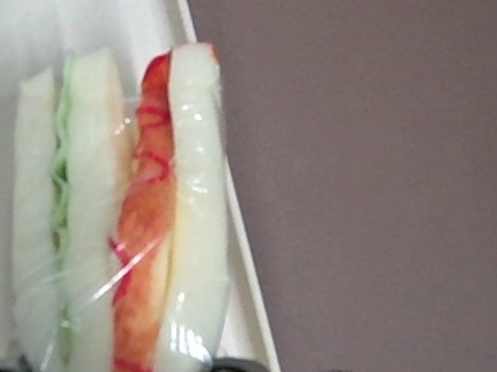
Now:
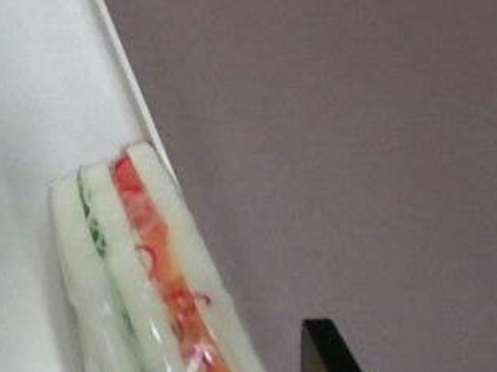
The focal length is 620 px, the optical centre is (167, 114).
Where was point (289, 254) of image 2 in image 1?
[335, 251]
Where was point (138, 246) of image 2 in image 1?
moved
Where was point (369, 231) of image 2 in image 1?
[429, 236]
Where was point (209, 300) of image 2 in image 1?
moved
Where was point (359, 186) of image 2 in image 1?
[425, 181]
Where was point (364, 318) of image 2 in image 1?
[409, 338]
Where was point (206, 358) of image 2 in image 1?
moved
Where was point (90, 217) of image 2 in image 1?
moved
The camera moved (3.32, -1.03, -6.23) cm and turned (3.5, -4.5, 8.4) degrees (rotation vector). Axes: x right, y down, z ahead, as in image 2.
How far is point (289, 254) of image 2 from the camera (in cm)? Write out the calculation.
Same point in image 1: (335, 251)
Lens distortion: small
Without the rotation = (335, 251) rotated by (-3.5, 4.5, -8.4) degrees = (413, 264)
Disparity in x = 413 - 289 = 124 px
Pixels from centre = 413 - 167 = 246 px
Depth = (focal length * move right - pixels from centre * move ahead) / disparity = (620 * 3.32 - 246 * (-6.23)) / 124 = (2058.4 - (-1532.58)) / 124 = 3590.98 / 124 = 29.0 cm
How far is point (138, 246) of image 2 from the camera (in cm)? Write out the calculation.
Same point in image 1: it moved, so can't triangulate
Depth by eye ≈ 23.7 cm
